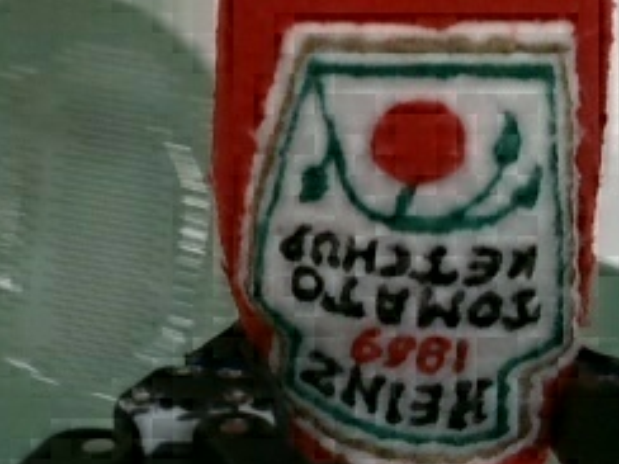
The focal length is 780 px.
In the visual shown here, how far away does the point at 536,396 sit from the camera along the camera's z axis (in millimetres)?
140

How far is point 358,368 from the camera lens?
0.130 metres

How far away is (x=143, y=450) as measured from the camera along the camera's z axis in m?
0.112

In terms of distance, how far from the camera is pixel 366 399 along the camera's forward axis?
0.428 feet

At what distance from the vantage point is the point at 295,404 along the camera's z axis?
0.425 ft

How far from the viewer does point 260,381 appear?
128 millimetres

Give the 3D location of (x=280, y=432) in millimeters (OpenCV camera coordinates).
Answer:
(-4, 28, 112)

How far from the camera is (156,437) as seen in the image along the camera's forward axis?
0.112m

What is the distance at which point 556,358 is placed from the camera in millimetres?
139

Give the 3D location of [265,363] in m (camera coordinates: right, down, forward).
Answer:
(-0.008, 0.023, 0.136)

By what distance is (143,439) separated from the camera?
0.112 m
